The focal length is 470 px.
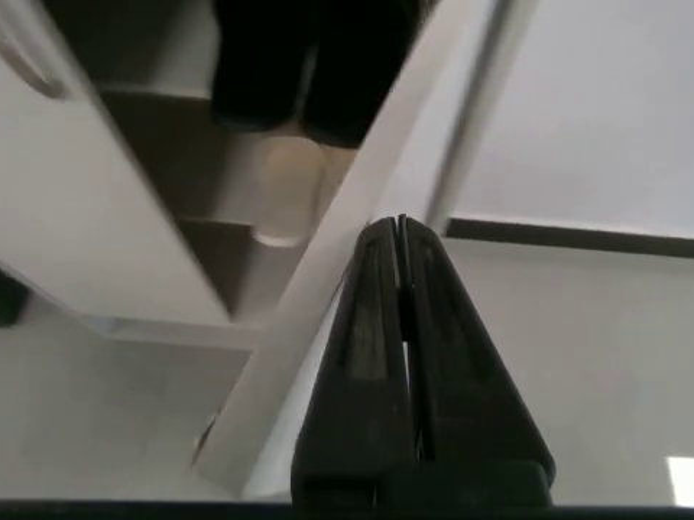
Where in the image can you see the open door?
(278, 377)

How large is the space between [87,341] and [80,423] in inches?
5.90

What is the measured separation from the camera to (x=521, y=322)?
89.5 centimetres

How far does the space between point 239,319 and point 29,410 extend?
0.43 metres

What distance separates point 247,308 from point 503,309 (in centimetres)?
48.0

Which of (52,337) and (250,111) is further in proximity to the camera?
(52,337)

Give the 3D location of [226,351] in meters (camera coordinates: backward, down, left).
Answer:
(-0.887, 0.170, 0.223)

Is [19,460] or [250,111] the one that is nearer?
[250,111]

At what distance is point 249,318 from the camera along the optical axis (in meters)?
0.78

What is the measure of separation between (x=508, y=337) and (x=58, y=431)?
2.709ft

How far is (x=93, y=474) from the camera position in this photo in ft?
2.69

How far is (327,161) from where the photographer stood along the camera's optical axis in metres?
0.64

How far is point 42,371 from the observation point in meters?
0.89

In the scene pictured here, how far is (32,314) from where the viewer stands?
937 mm

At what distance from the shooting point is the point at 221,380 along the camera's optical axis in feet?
2.84

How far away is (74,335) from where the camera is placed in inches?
36.08

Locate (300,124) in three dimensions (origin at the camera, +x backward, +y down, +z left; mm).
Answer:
(-402, -114, 39)
